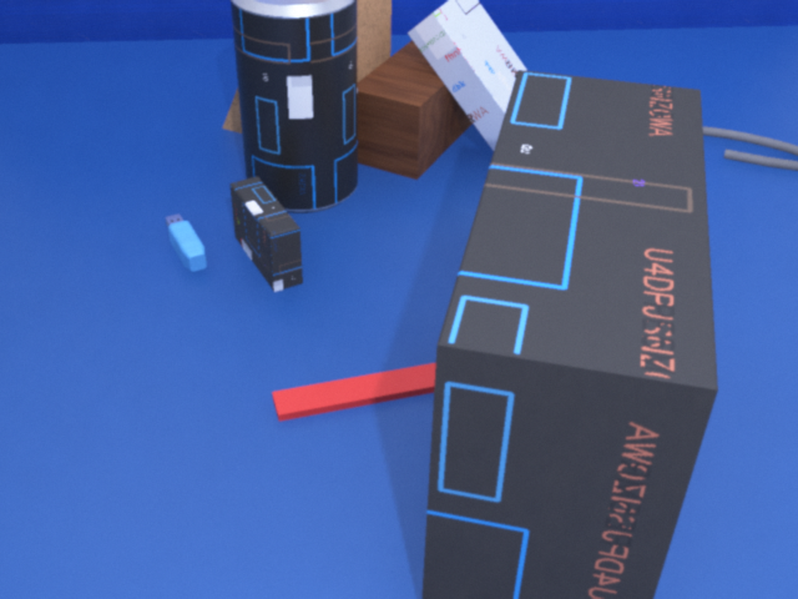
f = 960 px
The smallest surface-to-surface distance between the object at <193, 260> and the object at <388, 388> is 10.5 cm.
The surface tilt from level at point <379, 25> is 90°.
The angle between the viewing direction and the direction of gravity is 52°.
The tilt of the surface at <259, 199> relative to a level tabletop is 0°.
